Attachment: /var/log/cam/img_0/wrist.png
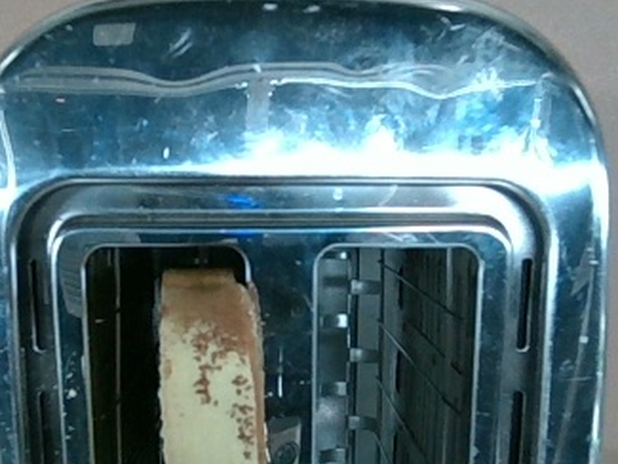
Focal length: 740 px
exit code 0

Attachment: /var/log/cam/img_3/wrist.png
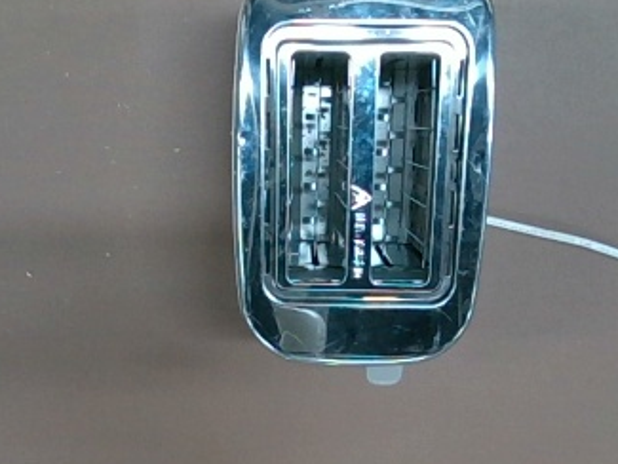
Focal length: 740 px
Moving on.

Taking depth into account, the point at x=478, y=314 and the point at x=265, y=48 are 33 centimeters apart.
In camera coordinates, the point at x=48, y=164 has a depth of 63 centimeters.
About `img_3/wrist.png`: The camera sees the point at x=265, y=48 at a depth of 44 centimeters.
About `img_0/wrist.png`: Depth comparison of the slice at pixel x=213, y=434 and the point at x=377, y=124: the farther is the point at x=377, y=124.
